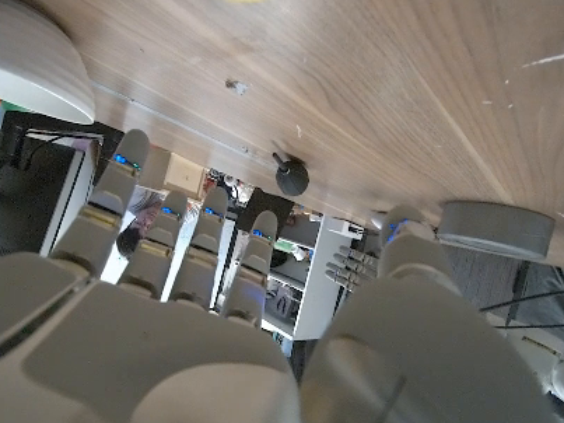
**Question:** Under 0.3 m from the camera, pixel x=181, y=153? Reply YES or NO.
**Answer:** NO

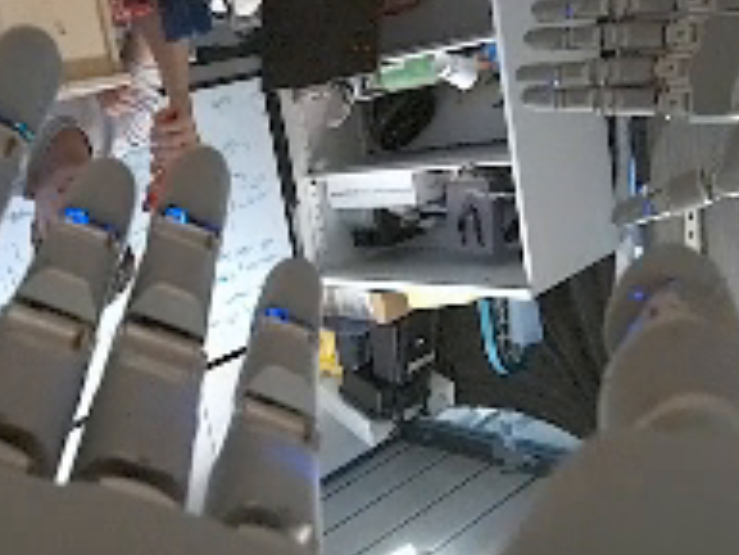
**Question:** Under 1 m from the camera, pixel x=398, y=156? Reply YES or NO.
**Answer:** NO

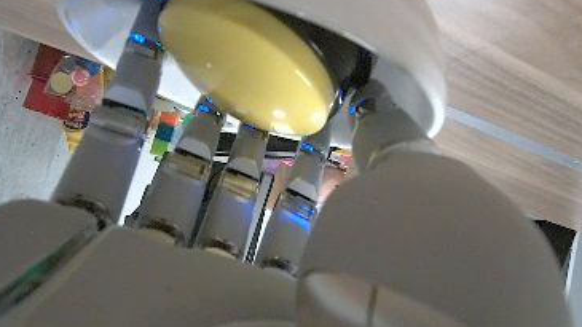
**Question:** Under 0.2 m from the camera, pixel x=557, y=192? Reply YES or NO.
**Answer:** NO

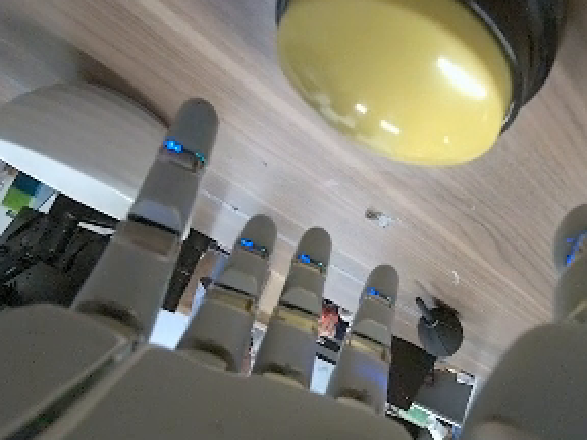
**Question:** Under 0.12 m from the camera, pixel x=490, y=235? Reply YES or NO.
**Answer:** NO

